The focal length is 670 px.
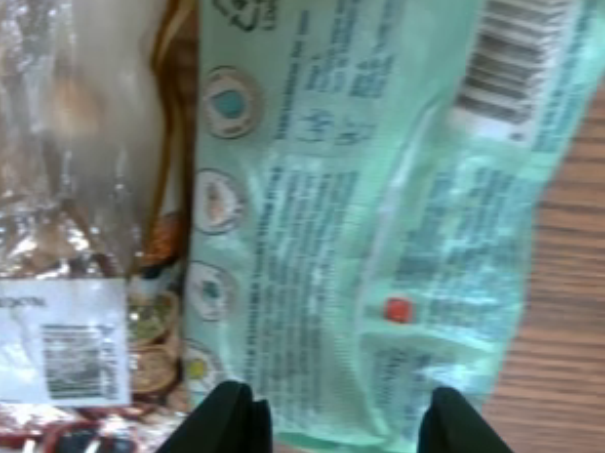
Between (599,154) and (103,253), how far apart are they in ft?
0.358

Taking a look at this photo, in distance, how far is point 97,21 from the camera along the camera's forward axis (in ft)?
0.403

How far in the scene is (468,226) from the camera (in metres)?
0.121

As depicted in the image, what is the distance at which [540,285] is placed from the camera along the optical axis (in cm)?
16.1

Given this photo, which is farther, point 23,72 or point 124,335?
point 124,335

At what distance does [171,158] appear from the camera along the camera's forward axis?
136 mm

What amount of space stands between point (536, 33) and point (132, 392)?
11.9 cm

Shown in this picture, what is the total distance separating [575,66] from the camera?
0.357 feet

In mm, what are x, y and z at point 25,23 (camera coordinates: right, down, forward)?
(-51, -38, 123)

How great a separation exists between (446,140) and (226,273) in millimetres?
49

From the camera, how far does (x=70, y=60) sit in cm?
12.6

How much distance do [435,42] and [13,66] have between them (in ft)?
0.259

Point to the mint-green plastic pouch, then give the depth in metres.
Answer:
[376, 162], 0.115 metres

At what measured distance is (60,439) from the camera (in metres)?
0.177

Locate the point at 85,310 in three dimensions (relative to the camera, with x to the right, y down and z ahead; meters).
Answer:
(-0.046, 0.018, 0.146)

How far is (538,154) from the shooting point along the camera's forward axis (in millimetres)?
116

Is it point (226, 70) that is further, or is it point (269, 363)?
point (269, 363)
